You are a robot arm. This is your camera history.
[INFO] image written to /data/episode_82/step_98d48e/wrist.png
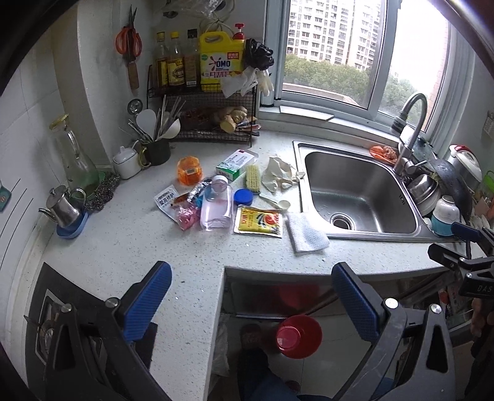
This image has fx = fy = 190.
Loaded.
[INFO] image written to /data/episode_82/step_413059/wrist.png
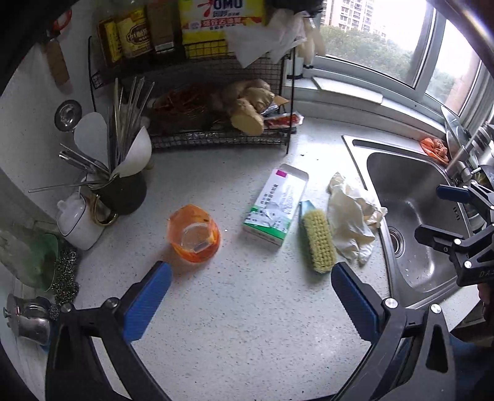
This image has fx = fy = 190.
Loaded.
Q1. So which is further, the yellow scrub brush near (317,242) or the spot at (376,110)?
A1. The spot at (376,110).

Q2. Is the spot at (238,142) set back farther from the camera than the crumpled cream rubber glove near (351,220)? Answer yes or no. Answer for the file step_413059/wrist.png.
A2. Yes.

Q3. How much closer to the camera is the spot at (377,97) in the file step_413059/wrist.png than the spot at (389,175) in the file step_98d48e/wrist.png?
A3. 0.206 m.

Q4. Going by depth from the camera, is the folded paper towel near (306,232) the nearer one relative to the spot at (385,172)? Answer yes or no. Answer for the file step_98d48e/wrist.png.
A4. Yes.

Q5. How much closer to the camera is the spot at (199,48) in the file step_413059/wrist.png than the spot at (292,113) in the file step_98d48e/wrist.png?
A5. 0.413 m.

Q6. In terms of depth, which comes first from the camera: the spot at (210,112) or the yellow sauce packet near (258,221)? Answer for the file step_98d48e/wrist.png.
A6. The yellow sauce packet near (258,221).

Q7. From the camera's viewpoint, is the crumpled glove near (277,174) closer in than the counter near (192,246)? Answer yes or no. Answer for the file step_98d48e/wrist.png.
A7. No.

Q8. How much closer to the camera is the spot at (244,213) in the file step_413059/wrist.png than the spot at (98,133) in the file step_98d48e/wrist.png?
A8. 0.092 m.

